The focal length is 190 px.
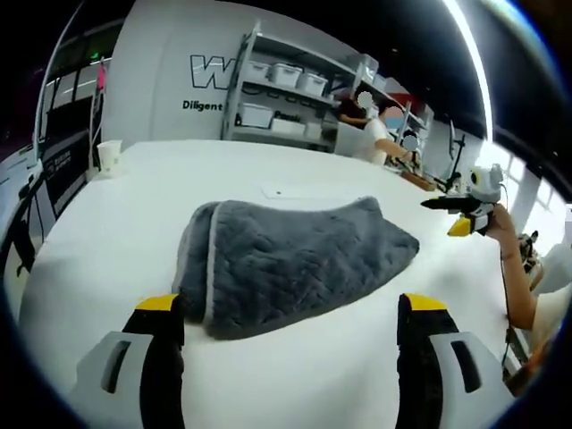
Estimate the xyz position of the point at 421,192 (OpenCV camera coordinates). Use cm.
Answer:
(81.3, -13.3, 96.1)

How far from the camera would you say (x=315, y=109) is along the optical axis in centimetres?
267.4

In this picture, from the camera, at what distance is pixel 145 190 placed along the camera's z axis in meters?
0.296

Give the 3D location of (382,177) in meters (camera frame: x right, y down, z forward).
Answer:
(0.522, -0.206, 0.959)

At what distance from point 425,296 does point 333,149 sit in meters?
2.552

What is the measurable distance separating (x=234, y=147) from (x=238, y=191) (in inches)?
17.83

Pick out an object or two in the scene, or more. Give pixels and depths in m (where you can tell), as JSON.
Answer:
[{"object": "grey quilted towel", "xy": [295, 259], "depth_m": 0.192}, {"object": "paper cup", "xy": [109, 156]}, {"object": "white table", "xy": [134, 223], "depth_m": 0.213}]

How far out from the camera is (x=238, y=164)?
0.546 m

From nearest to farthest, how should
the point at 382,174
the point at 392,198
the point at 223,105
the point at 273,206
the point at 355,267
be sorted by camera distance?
the point at 355,267, the point at 273,206, the point at 392,198, the point at 382,174, the point at 223,105

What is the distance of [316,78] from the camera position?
5.909 ft

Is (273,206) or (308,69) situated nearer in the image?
(273,206)

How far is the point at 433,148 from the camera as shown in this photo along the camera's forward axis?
3945 mm

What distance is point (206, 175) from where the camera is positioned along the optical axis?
0.418 metres

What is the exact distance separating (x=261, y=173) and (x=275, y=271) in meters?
0.382

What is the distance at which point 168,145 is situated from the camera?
2.017 ft

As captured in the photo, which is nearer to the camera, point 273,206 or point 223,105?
point 273,206

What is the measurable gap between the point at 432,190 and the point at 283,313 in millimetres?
1539

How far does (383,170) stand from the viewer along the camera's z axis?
1228mm
